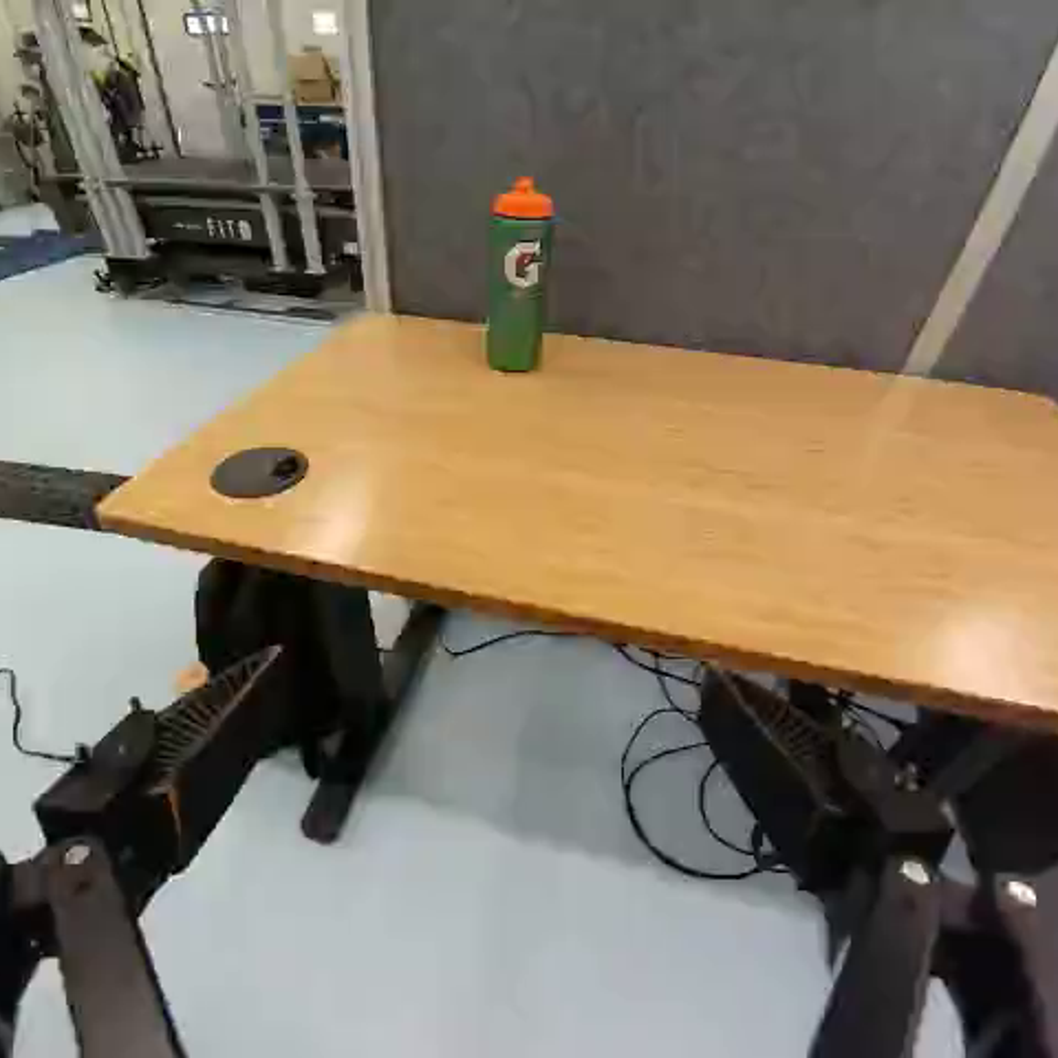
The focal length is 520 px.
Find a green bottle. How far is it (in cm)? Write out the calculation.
Pixel: (523, 214)
Endpoints: (489, 273), (547, 275)
Size in the image = sqrt((547 - 489)^2 + (275 - 273)^2) = 58 px
Real size ≈ 7.2 cm
Distance from the camera = focal length * real size / size in the image = 520 * 7.2 / 58 = 64.6 cm
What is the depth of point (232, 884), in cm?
86.0
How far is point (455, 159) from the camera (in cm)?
76.9
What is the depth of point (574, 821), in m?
0.971
